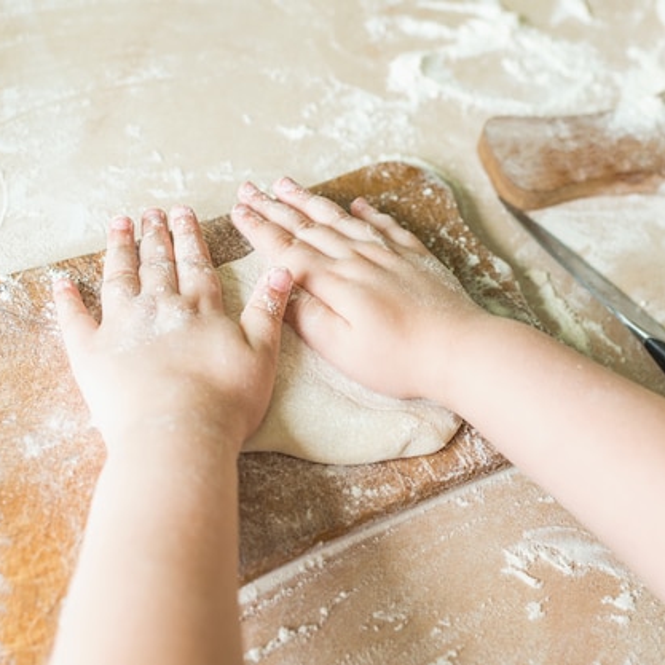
Find the distance between the point at x=463, y=483 and the camera. Report lengths in inches. 18.0
Now find how far the flattened dough at pixel x=330, y=402 is from the point at x=144, y=133. Report lengths in inches. 8.7
What's the distance from my viewpoint to the flattened dough at pixel x=330, y=402? Report lengths in inches. 17.6
I'd like the distance from the camera to the point at x=527, y=550. Report lengths in inches. 17.8
Report the depth value at the point at x=144, y=133. Report lengths in inches. 23.1
what is distance of the point at x=19, y=351 to the camera
Report lengths in inches. 18.0
Not the pixel distance, the real one: how far is the point at x=19, y=351 from the point at x=463, y=483? Report lengths in inches. 7.6
